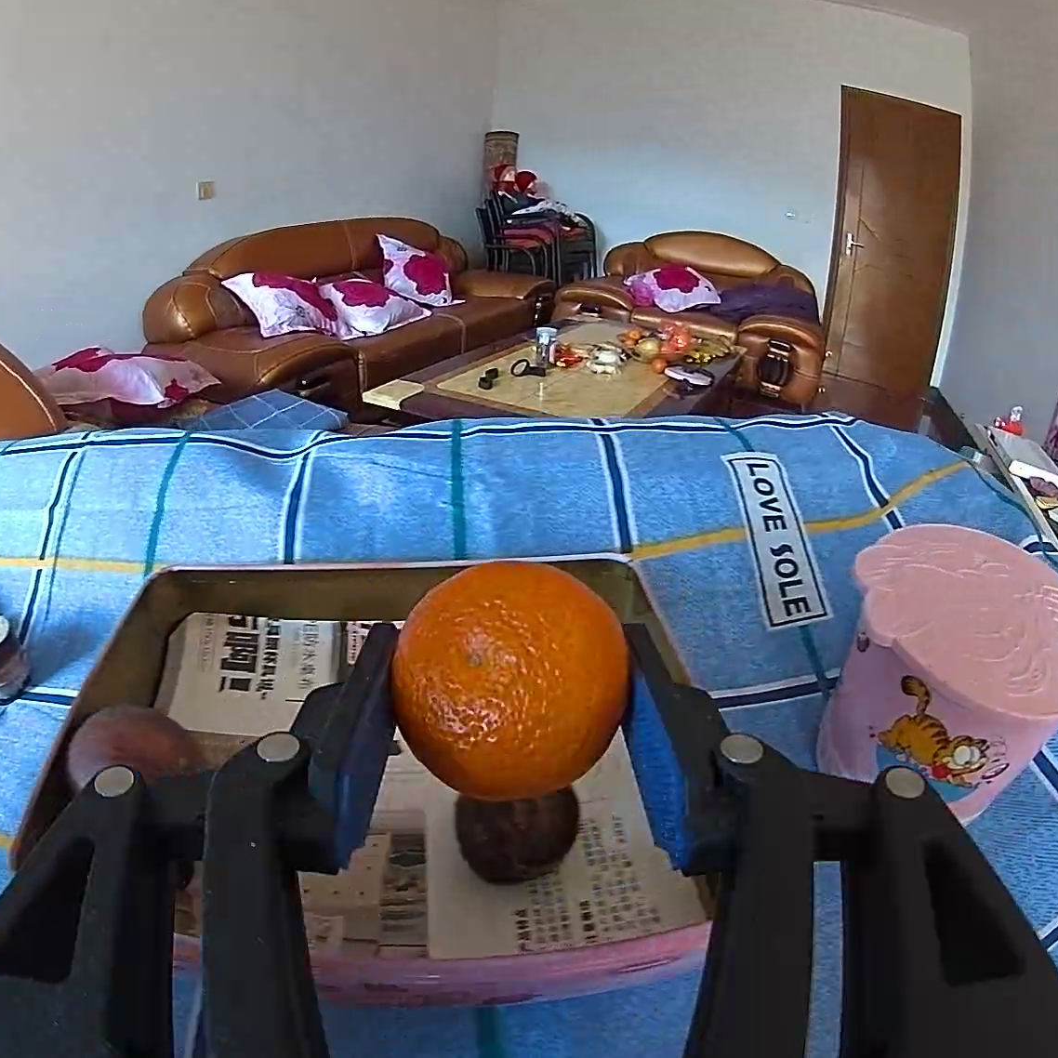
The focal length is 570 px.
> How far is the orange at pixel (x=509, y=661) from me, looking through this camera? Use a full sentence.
The estimated depth of the orange at pixel (x=509, y=661) from the camera is 92 mm.
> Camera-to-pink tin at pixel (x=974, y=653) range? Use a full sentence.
From the lens, the pink tin at pixel (x=974, y=653) is about 119 mm away.
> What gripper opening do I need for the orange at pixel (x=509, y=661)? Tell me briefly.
The orange at pixel (x=509, y=661) is roughly 42 mm across.
